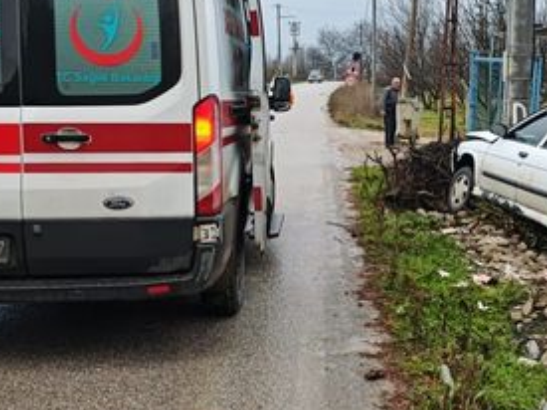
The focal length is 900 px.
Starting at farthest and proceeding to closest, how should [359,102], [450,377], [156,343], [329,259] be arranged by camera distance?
[359,102] > [329,259] > [156,343] > [450,377]

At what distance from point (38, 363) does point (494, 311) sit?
299 cm

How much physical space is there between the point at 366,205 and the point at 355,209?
236mm

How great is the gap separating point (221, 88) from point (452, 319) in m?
2.14

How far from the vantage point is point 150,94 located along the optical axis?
16.9ft

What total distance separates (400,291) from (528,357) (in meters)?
1.75

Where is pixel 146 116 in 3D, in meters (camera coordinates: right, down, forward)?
(-0.71, -0.50, 5.13)

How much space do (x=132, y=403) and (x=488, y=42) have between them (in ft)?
83.9

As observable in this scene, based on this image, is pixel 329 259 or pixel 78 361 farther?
pixel 329 259

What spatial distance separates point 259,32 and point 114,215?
385 centimetres

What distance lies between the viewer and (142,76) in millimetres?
5134

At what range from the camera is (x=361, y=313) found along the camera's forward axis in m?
6.65

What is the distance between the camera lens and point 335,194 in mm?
13407

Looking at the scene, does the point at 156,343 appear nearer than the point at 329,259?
Yes

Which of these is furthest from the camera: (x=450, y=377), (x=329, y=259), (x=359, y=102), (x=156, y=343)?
(x=359, y=102)

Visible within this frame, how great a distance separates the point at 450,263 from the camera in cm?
747

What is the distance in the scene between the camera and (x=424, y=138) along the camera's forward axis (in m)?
25.3

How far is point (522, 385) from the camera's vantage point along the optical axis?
4.66m

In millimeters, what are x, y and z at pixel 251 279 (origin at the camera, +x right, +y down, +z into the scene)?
(-180, 635, 7740)

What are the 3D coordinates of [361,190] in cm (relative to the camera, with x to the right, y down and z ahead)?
(128, -22, 1305)

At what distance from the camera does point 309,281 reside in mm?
7651

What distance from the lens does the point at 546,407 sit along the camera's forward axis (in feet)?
14.4
